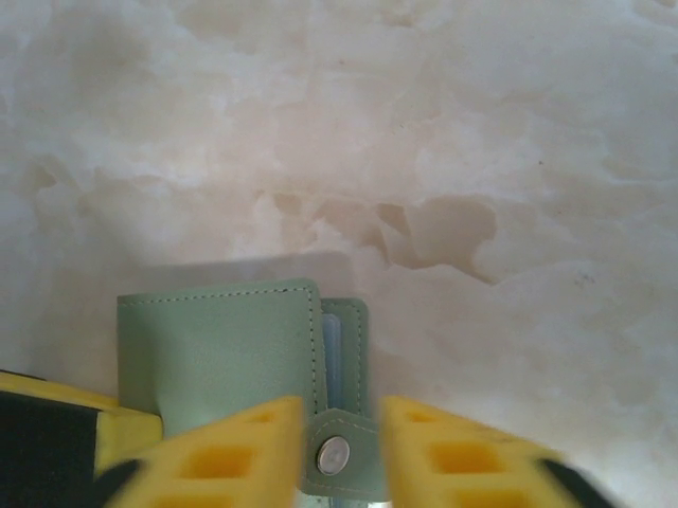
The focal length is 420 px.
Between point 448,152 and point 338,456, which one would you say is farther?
point 448,152

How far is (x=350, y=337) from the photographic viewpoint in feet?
0.446

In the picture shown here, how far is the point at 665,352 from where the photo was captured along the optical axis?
0.131 m

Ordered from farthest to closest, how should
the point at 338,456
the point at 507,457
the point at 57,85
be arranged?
the point at 57,85 → the point at 338,456 → the point at 507,457

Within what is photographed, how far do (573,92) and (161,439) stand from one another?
179mm

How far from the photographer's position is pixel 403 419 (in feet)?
0.258

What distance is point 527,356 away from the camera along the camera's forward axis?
0.135 m

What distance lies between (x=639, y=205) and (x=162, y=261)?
16.4 cm

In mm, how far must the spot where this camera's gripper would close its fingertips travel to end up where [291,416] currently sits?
16

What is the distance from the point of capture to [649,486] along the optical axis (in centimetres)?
12.9

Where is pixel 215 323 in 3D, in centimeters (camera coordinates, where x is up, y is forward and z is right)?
(-2.0, 13.1, -3.9)

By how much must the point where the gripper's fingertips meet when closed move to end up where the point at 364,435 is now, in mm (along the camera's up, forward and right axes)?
(-13, 21, 6)

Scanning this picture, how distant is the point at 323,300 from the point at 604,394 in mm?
95

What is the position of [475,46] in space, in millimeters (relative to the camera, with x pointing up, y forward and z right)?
(74, 144, 47)

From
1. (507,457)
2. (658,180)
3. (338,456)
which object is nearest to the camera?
(507,457)

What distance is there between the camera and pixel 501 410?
13.5cm

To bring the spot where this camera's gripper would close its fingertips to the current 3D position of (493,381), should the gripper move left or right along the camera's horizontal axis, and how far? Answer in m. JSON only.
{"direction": "right", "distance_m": 0.050}

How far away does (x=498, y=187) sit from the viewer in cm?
14.0

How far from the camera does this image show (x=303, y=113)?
149 mm

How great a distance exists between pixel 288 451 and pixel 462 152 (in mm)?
113

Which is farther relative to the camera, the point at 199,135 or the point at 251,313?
the point at 199,135

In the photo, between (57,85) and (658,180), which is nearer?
(658,180)

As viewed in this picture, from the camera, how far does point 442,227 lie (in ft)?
0.462

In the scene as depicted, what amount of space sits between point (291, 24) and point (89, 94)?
0.268ft

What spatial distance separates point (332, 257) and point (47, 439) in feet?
0.300

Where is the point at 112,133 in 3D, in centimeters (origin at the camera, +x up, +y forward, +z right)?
(4.7, 15.6, -8.5)

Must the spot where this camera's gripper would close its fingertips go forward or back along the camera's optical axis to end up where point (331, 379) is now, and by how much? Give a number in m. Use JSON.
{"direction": "forward", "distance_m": 0.037}
